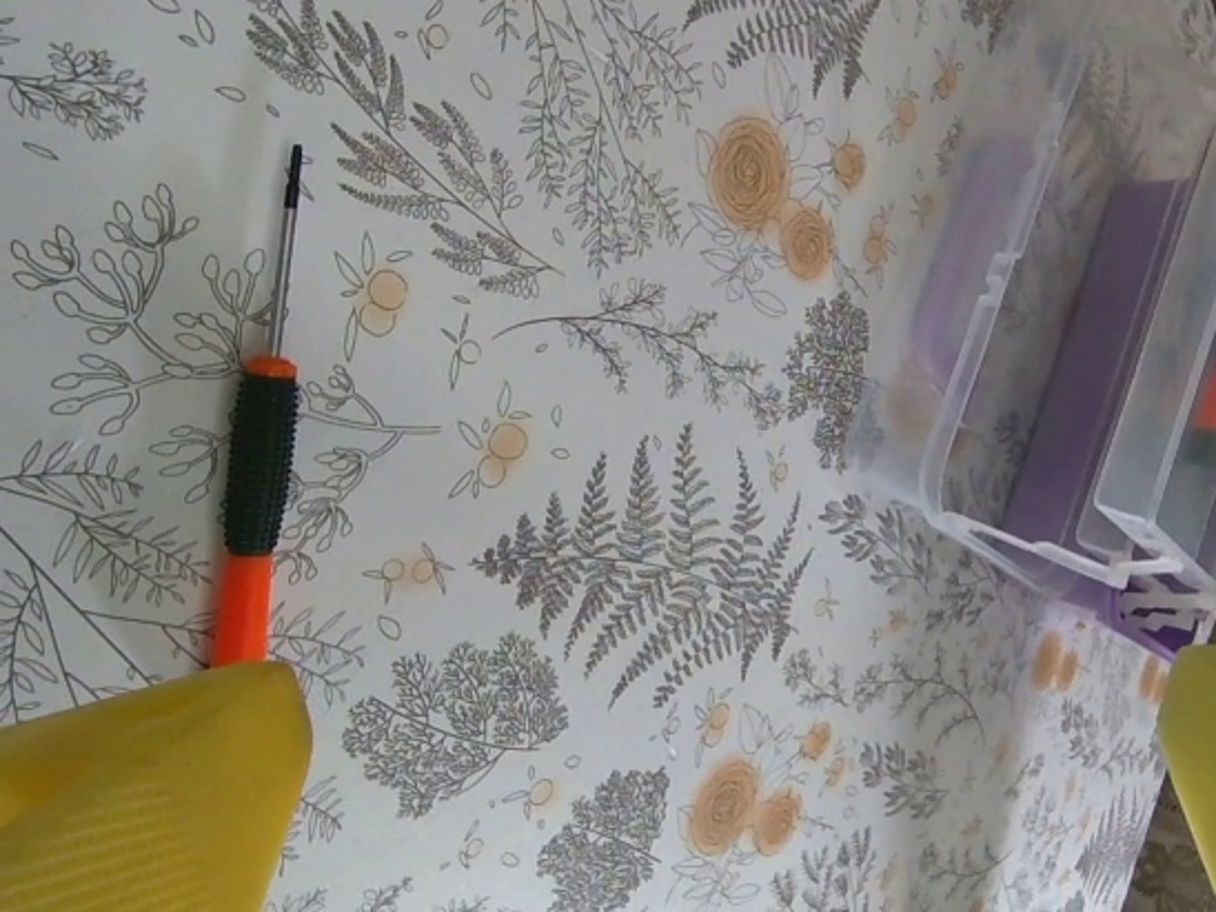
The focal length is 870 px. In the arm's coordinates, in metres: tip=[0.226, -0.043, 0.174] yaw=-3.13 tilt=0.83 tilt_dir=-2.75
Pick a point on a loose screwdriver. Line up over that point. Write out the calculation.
Loose screwdriver: pixel (256, 491)
Spot straight below the gripper: (269, 457)
Offset right in the image ≈ -0.003 m
Offset up in the image ≈ -0.008 m
Image right, in the arm's axes = (cos(yaw), sin(yaw)) = (cos(-3.13), sin(-3.13)) = (-1.000, -0.012)
Image up, in the arm's axes = (-sin(yaw), cos(yaw)) = (0.012, -1.000)
Move = offset right * image right + offset up * image up = -0.003 * (-1.000, -0.012) + (-0.008) * (0.012, -1.000) = (0.003, 0.008) m
Goal = tip + move = (0.226, -0.043) + (0.003, 0.008) = (0.229, -0.035) m
Length of the move = sqrt(0.003^2 + 0.008^2) = 0.009 m
Lined up already (within 0.02 m)? 0.009 < 0.02, so yes
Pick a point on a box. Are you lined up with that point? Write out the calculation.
Box: pixel (1066, 358)
Spot straight below the gripper: (269, 457)
Offset right in the image ≈ 0.424 m
Offset up in the image ≈ -0.026 m, after correcting for the viewing angle (in raw pixels, the point is above the landing spot)
Image right, in the arm's axes = (cos(yaw), sin(yaw)) = (cos(-3.13), sin(-3.13)) = (-1.000, -0.012)
Image up, in the arm's axes = (-sin(yaw), cos(yaw)) = (0.012, -1.000)
Move = offset right * image right + offset up * image up = 0.424 * (-1.000, -0.012) + (-0.026) * (0.012, -1.000) = (-0.424, 0.021) m
Goal = tip + move = (0.226, -0.043) + (-0.424, 0.021) = (-0.198, -0.022) m
Length of the move = sqrt((-0.424)^2 + 0.021^2) = 0.425 m
Lined up (within 0.02 m)? 0.425 >= 0.02, so no
